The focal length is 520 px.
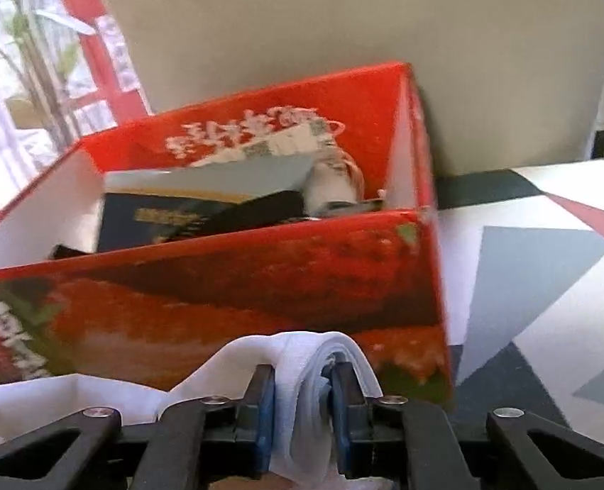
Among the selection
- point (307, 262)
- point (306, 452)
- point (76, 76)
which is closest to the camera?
point (306, 452)

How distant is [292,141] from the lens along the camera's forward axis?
0.429 metres

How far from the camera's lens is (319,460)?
124 mm

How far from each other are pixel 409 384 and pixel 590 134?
15.70 inches

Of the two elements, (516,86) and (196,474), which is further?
(516,86)

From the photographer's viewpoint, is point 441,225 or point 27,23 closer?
point 441,225

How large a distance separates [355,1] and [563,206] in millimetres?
233

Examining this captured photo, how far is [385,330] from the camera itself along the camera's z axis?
23.3 centimetres

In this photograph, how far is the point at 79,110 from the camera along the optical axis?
2.580 ft

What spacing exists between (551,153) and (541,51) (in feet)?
0.396

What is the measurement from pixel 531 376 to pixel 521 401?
1.8 cm

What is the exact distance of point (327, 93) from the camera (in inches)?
15.91

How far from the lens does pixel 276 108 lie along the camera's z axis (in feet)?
1.369

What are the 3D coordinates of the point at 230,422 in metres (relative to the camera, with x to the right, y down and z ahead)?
(-0.013, 0.033, 0.095)

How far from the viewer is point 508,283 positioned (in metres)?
0.341

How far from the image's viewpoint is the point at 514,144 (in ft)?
1.542

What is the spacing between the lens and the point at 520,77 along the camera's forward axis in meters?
0.418

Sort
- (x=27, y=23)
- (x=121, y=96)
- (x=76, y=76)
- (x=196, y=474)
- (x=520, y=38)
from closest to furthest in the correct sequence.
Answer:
(x=196, y=474)
(x=520, y=38)
(x=27, y=23)
(x=76, y=76)
(x=121, y=96)

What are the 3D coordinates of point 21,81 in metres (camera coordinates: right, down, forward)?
(-0.411, -0.241, 0.676)

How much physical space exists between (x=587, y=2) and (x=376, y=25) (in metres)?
0.186

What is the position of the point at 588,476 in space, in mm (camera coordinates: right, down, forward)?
(45, 36, 69)

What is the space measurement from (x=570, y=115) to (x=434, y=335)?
0.345 metres

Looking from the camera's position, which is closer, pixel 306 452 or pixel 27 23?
pixel 306 452
